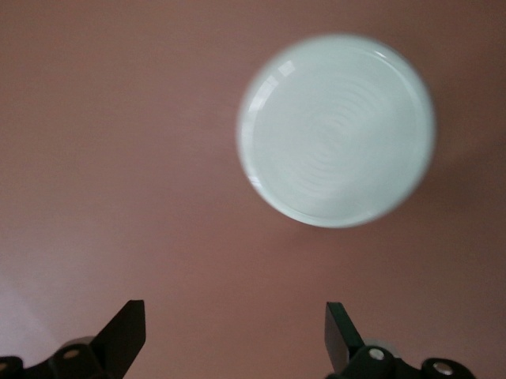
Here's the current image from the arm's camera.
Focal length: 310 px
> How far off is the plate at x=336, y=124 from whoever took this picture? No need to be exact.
Looking through the camera, the plate at x=336, y=124 is about 11 inches away.
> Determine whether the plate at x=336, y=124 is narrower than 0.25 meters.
Yep.
